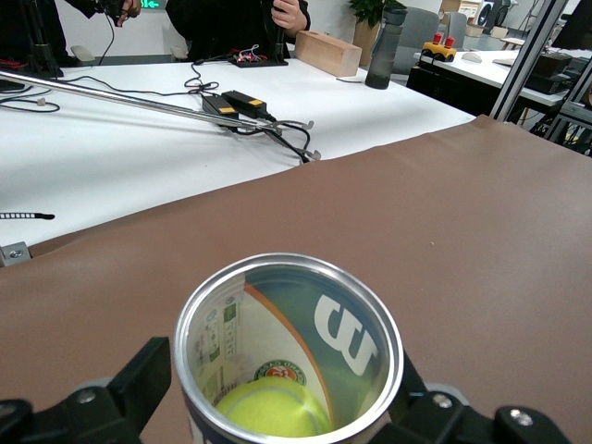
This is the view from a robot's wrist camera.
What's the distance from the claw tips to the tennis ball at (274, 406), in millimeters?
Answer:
Roughly 23 millimeters.
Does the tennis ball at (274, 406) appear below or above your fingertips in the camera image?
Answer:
Below.
